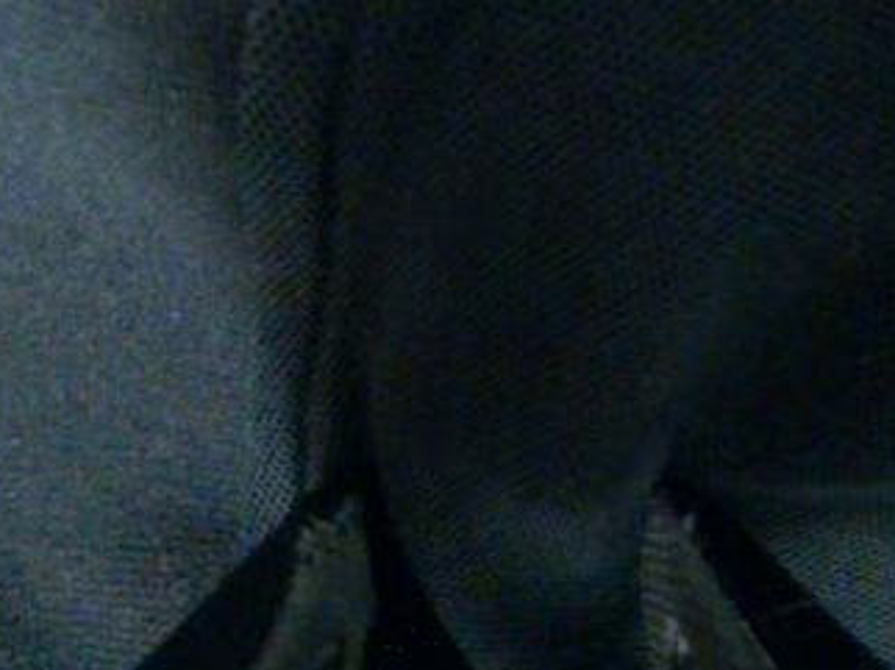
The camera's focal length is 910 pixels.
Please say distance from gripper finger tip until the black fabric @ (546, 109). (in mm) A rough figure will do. 44 mm.
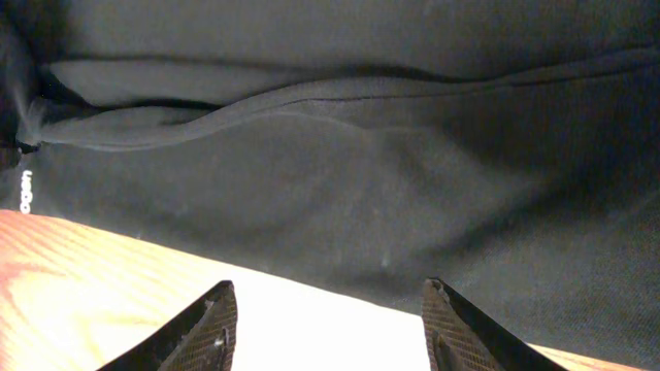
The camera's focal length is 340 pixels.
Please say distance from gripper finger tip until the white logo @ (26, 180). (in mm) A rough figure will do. 303 mm.
